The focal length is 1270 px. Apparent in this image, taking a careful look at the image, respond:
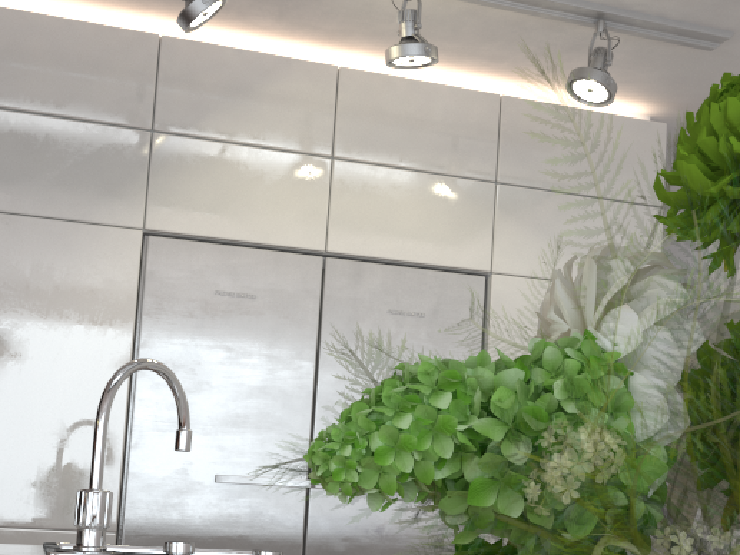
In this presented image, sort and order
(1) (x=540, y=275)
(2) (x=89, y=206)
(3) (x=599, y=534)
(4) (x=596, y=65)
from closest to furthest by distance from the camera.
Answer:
(3) (x=599, y=534) → (4) (x=596, y=65) → (2) (x=89, y=206) → (1) (x=540, y=275)

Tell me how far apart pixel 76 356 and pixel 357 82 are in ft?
4.12

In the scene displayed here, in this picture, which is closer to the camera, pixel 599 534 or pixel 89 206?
pixel 599 534

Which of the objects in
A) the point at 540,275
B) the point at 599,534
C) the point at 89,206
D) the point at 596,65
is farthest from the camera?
the point at 540,275

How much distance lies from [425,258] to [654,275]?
152 inches

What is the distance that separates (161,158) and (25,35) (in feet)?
1.72

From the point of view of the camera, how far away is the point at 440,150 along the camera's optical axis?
4.26 metres

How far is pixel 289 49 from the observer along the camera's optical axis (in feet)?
14.1

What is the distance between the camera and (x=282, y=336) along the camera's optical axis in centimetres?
404

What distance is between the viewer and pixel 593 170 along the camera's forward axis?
1.10ft

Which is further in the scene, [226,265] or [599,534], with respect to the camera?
[226,265]

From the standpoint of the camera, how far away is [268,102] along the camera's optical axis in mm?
4131

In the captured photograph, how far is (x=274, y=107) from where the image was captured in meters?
4.13

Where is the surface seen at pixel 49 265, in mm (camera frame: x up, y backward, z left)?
(31, -3879, 942)

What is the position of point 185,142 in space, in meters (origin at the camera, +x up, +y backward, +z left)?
(0.41, -4.04, 0.56)

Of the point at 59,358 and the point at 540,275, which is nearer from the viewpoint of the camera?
the point at 59,358

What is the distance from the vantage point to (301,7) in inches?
155

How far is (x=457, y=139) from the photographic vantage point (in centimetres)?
428

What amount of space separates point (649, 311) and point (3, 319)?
3679 millimetres

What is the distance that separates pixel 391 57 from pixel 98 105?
3.29 ft

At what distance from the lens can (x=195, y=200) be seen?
402cm

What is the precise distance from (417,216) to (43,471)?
1410 mm

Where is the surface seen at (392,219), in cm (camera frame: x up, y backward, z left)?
(19, -418, -8)
